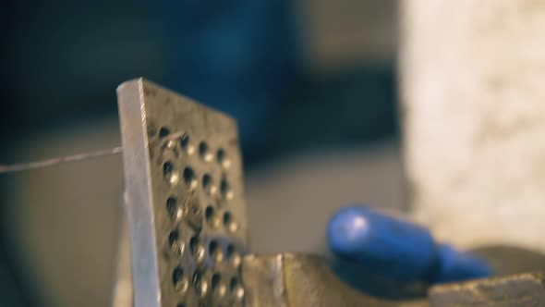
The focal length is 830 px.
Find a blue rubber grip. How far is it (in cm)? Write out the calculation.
Pixel: (399, 249)
Edges: (329, 227), (491, 273)
Span in pixels = sqrt((491 - 329)**2 + (273 - 227)**2) = 168 px
Physical span ~ 3.8 cm
Distance from the camera = focal length * physical span / span in pixels = 830 * 3.8 / 168 = 18.8 cm
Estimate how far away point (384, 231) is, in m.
0.184
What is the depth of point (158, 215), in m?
0.154
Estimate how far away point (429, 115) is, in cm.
24.5
